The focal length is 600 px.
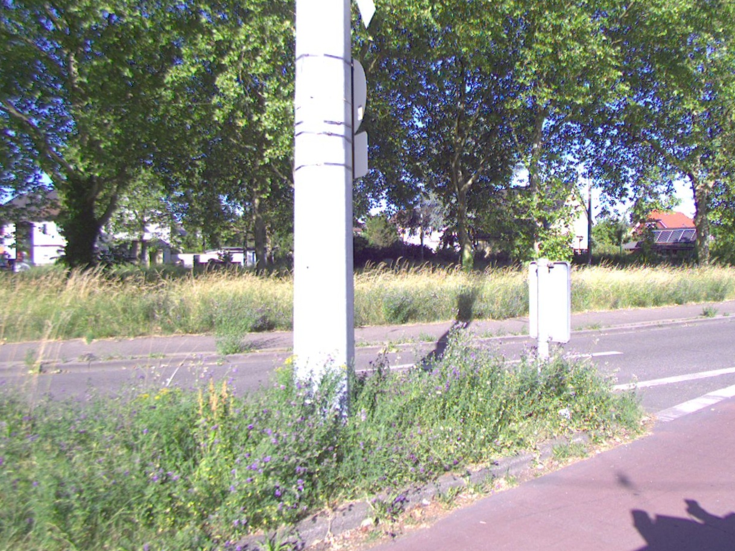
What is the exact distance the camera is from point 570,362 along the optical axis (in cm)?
908

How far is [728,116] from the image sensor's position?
24.4 metres

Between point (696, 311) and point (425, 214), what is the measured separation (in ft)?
156

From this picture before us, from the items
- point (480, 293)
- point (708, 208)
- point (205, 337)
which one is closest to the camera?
point (205, 337)

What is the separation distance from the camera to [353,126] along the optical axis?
487cm

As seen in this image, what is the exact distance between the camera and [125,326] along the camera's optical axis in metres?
11.9

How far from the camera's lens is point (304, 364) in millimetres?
9348

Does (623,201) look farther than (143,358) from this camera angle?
Yes

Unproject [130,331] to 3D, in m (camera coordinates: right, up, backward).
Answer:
(-4.49, -1.03, -11.81)

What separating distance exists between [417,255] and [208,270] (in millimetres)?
47274

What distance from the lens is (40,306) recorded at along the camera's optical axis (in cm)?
1232

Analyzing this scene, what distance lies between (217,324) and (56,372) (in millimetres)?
2371

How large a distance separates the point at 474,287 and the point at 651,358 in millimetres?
6283

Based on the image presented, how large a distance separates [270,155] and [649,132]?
61.6 ft

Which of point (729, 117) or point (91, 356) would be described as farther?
point (729, 117)

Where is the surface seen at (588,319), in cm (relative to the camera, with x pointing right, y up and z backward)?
(526, -100, -1390)

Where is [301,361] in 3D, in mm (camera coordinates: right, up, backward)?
(-1033, -1314, -9672)

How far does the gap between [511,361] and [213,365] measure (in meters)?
4.58

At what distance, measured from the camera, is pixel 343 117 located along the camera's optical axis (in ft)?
15.1

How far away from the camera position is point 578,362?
9.02 meters

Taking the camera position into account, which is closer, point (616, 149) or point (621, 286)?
point (621, 286)

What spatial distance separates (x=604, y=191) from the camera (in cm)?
3124

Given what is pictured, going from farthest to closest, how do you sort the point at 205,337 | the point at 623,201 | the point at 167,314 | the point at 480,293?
the point at 623,201, the point at 480,293, the point at 167,314, the point at 205,337
